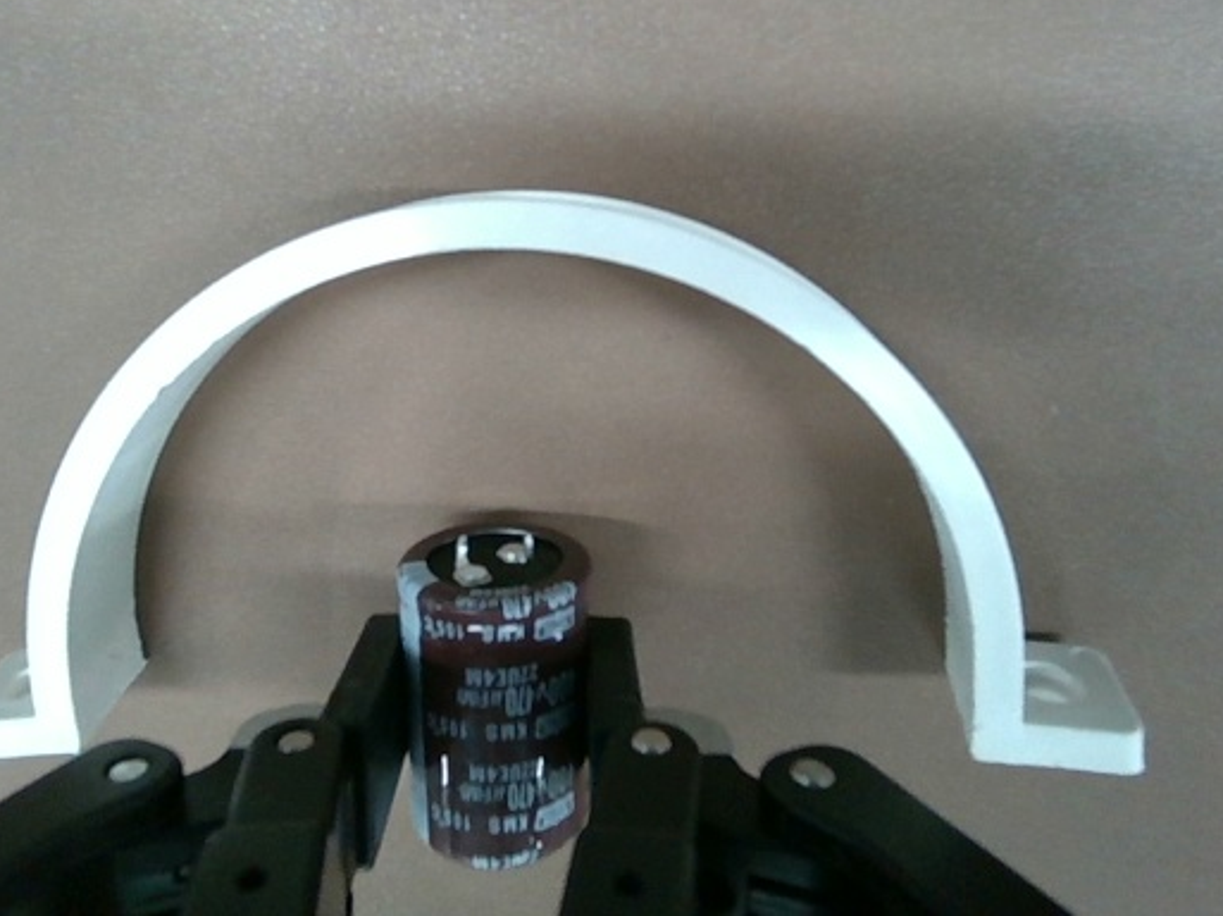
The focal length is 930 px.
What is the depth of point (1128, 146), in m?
0.14
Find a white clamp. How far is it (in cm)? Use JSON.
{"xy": [525, 237], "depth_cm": 13.3}
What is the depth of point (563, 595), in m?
0.14
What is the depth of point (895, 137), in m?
0.15
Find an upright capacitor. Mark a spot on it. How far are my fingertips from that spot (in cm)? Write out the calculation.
Where the fingertips would meet: at (495, 703), depth: about 16.4 cm
Upright capacitor: at (494, 690), depth: about 14.0 cm
Forward = object depth - fingertip depth = 14.0 - 16.4 = -2.4 cm
Right of the fingertips: about 0.1 cm
Down from the fingertips: about -1.1 cm
Straight-line distance = sqrt(forward^2 + right^2 + down^2) = sqrt((-2.4)^2 + 0.1^2 + (-1.1)^2) = 2.6 cm
